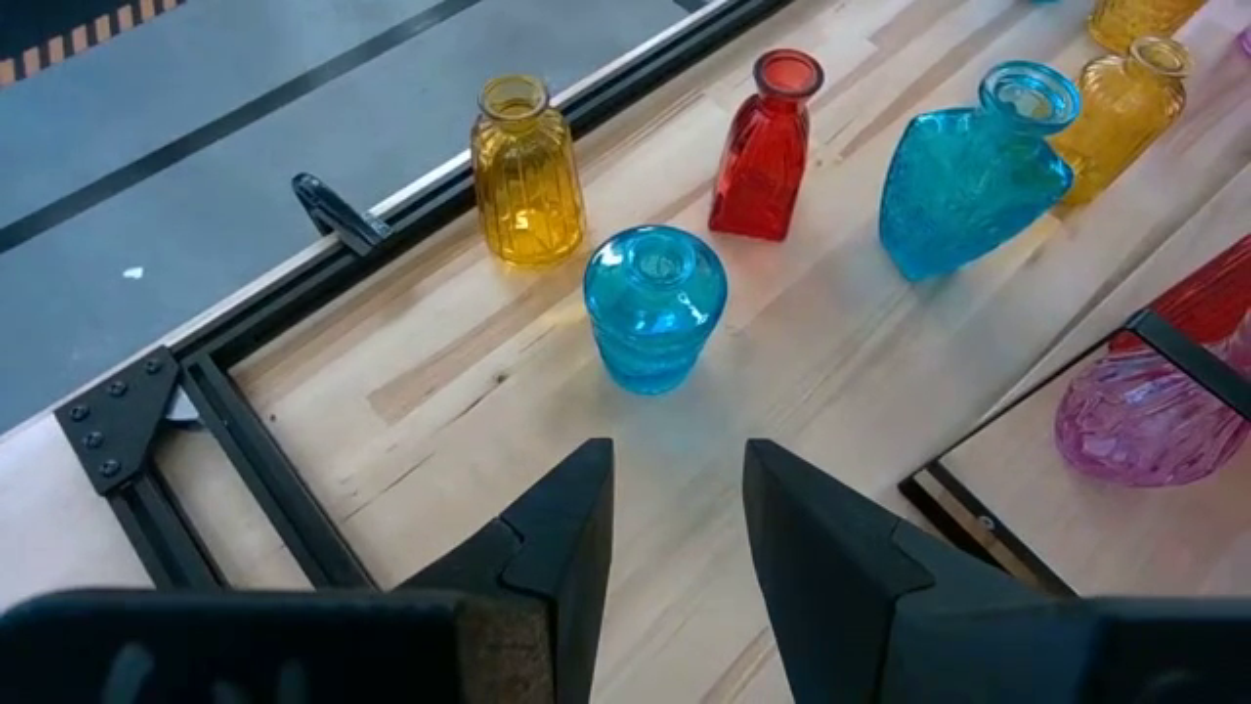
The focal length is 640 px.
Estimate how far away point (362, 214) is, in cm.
38.9
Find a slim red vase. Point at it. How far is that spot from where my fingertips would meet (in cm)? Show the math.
Where the fingertips would meet: at (688, 467), depth ≈ 11.0 cm
Slim red vase: at (767, 145), depth ≈ 35.8 cm
Ahead = object depth − fingertip depth = 35.8 − 11.0 = 24.8 cm
Right of the fingertips ≈ 6.8 cm
Down from the fingertips ≈ -13.9 cm
Straight-line distance = √(ahead² + right² + down²) = √(24.8² + 6.8² + (-13.9)²) = 29.2 cm
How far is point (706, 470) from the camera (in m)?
0.35
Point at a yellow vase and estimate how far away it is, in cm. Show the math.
Position in the image: (532, 218)
Opposite edges: (509, 77), (540, 264)
Apparent span = √((540 − 509)² + (264 − 77)²) = 190 px
True span ≈ 10.9 cm
Distance from the camera = focal length × true span / apparent span = 640 × 10.9 / 190 = 36.7 cm
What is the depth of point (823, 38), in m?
0.51
